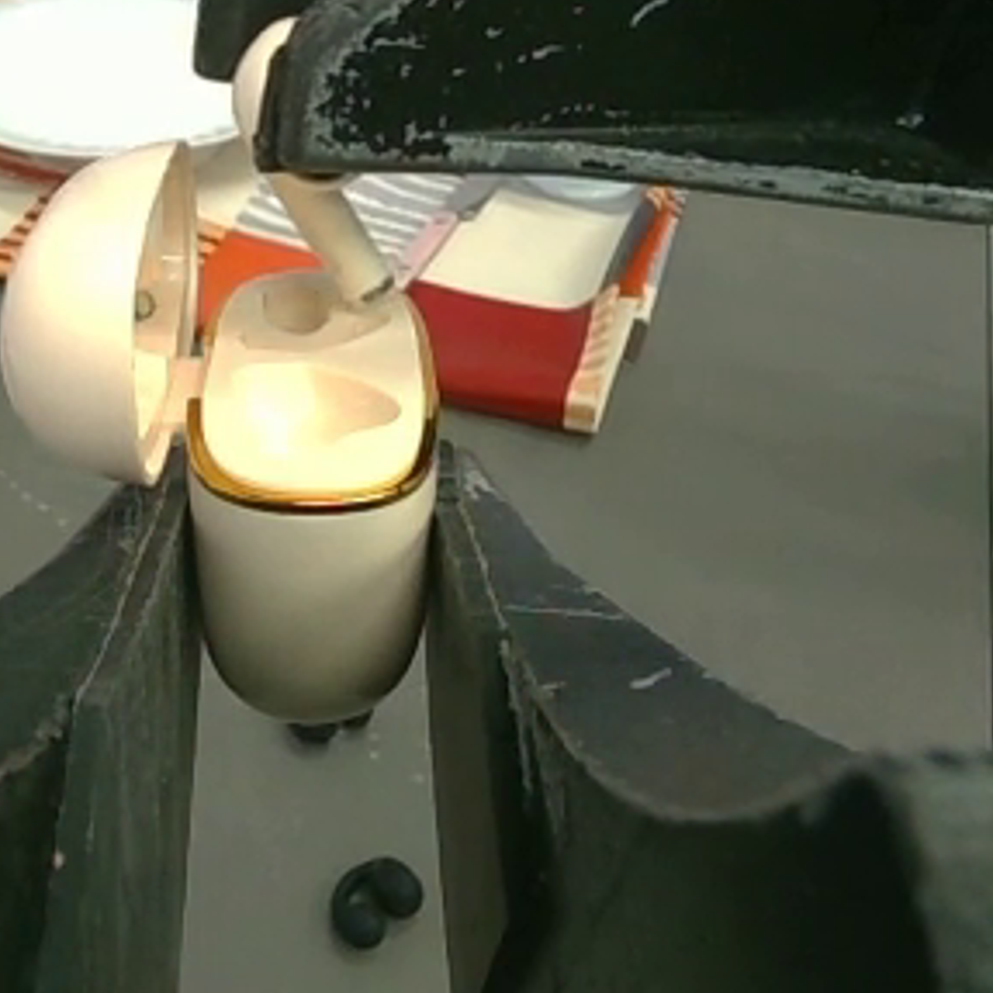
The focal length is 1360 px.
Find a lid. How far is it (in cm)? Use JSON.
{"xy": [98, 299], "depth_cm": 11.0}
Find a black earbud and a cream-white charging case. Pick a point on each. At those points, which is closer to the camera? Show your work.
Black earbud: at (375, 894), depth: about 38.3 cm
Cream-white charging case: at (306, 410), depth: about 12.1 cm
Compare the depths: 12.1 < 38.3
Answer: cream-white charging case
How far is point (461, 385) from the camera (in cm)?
56.5
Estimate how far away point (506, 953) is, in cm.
7.6
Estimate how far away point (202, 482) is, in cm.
11.6
